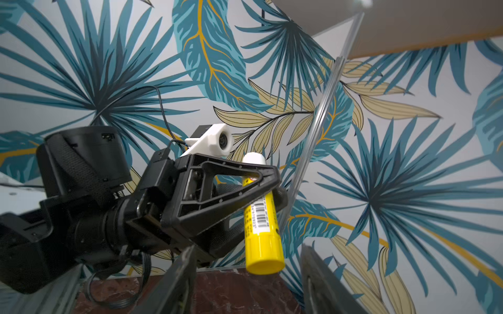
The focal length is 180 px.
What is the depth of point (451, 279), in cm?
41.3
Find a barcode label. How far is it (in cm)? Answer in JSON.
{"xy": [259, 207], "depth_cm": 12.8}
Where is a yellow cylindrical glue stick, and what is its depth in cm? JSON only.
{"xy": [262, 240], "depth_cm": 11.2}
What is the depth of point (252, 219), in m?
0.123
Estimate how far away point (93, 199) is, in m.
0.169
